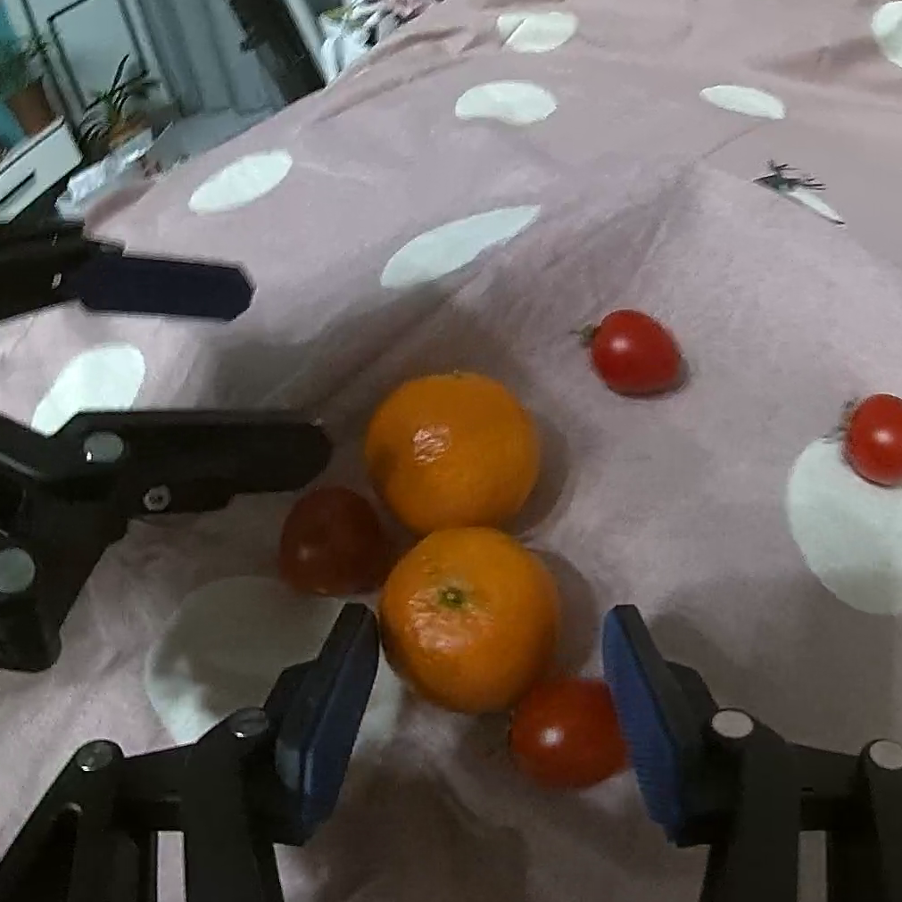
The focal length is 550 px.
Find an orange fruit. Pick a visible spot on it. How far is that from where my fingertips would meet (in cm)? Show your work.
Where the fingertips would meet: pixel (501, 630), depth ≈ 12.9 cm
Orange fruit: pixel (466, 604), depth ≈ 11.2 cm
Forward = object depth − fingertip depth = 11.2 − 12.9 = -1.7 cm
Right of the fingertips ≈ -0.7 cm
Down from the fingertips ≈ -1.1 cm
Distance = √(forward² + right² + down²) = √((-1.7)² + (-0.7)² + (-1.1)²) = 2.1 cm
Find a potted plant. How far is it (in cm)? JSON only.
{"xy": [114, 117], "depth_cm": 132.8}
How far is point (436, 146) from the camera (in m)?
0.281
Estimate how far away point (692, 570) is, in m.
0.147
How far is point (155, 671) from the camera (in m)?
0.105
